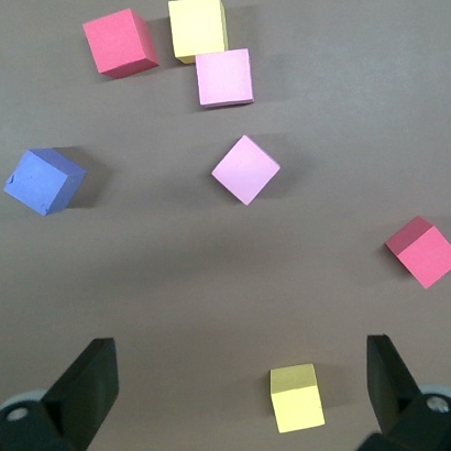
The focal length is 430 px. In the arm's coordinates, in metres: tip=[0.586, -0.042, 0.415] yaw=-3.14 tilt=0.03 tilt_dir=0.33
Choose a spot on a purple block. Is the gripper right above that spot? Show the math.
Purple block: at (244, 171)
Going straight down, the gripper lands at: (268, 193)
Offset right in the picture ~ -0.028 m
Offset up in the picture ~ 0.036 m
Picture right, in the arm's axes = (cos(yaw), sin(yaw)) = (cos(-3.14), sin(-3.14)) = (-1.000, -0.002)
Picture up, in the arm's axes = (-sin(yaw), cos(yaw)) = (0.002, -1.000)
Move = offset right * picture right + offset up * picture up = -0.028 * (-1.000, -0.002) + 0.036 * (0.002, -1.000) = (0.028, -0.036) m
New position = tip + move = (0.586, -0.042) + (0.028, -0.036) = (0.614, -0.078) m
Distance to move = sqrt(0.028**2 + (-0.036)**2) = 0.046 m
Lined up (within 0.02 m)? 0.046 >= 0.02, so no
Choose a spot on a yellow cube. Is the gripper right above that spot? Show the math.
Yellow cube: at (198, 24)
Going straight down, the gripper lands at: (268, 193)
Offset right in the picture ~ -0.079 m
Offset up in the picture ~ 0.208 m
Picture right, in the arm's axes = (cos(yaw), sin(yaw)) = (cos(-3.14), sin(-3.14)) = (-1.000, -0.002)
Picture up, in the arm's axes = (-sin(yaw), cos(yaw)) = (0.002, -1.000)
Move = offset right * picture right + offset up * picture up = -0.079 * (-1.000, -0.002) + 0.208 * (0.002, -1.000) = (0.079, -0.208) m
New position = tip + move = (0.586, -0.042) + (0.079, -0.208) = (0.665, -0.250) m
Distance to move = sqrt(0.079**2 + (-0.208)**2) = 0.222 m
Lined up (within 0.02 m)? 0.222 >= 0.02, so no
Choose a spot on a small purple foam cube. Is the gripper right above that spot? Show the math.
Small purple foam cube: at (222, 70)
Going straight down, the gripper lands at: (268, 193)
Offset right in the picture ~ -0.052 m
Offset up in the picture ~ 0.155 m
Picture right, in the arm's axes = (cos(yaw), sin(yaw)) = (cos(-3.14), sin(-3.14)) = (-1.000, -0.002)
Picture up, in the arm's axes = (-sin(yaw), cos(yaw)) = (0.002, -1.000)
Move = offset right * picture right + offset up * picture up = -0.052 * (-1.000, -0.002) + 0.155 * (0.002, -1.000) = (0.052, -0.155) m
New position = tip + move = (0.586, -0.042) + (0.052, -0.155) = (0.638, -0.197) m
Distance to move = sqrt(0.052**2 + (-0.155)**2) = 0.163 m
Lined up (within 0.02 m)? 0.163 >= 0.02, so no
